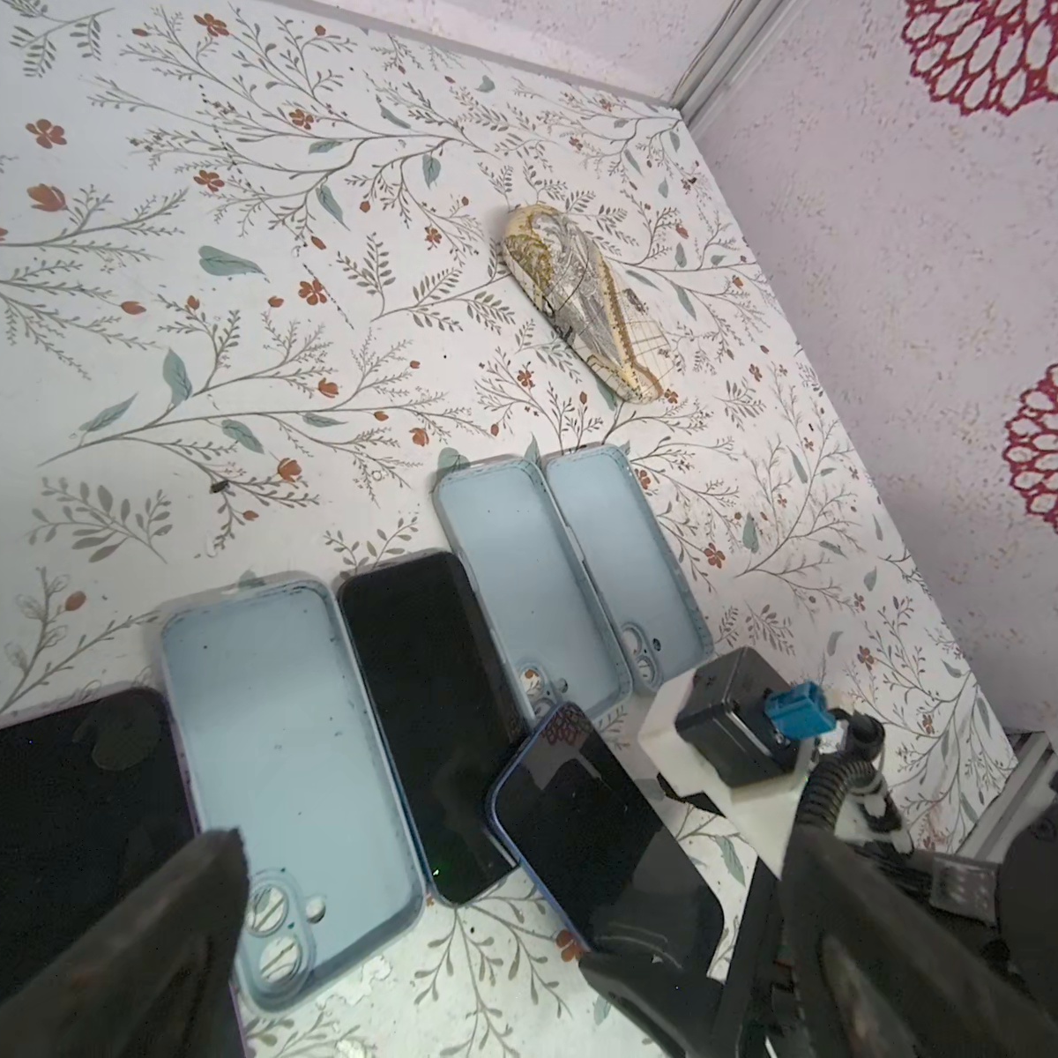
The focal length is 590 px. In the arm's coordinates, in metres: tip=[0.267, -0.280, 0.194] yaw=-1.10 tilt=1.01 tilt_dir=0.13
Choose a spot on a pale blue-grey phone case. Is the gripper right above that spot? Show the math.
Pale blue-grey phone case: pixel (286, 758)
Where the gripper would land: (310, 846)
Offset right in the picture: about -0.015 m
Offset up in the picture: about 0.031 m
Picture right, in the arm's axes = (cos(yaw), sin(yaw)) = (cos(-1.10), sin(-1.10)) = (0.454, -0.891)
Picture up, in the arm's axes = (-sin(yaw), cos(yaw)) = (0.891, 0.454)
Move = offset right * picture right + offset up * picture up = -0.015 * (0.454, -0.891) + 0.031 * (0.891, 0.454) = (0.021, 0.027) m
Goal = tip + move = (0.267, -0.280) + (0.021, 0.027) = (0.288, -0.253) m
Length of the move = sqrt(0.021^2 + 0.027^2) = 0.034 m
Lined up (within 0.02 m)? 0.034 >= 0.02, so no
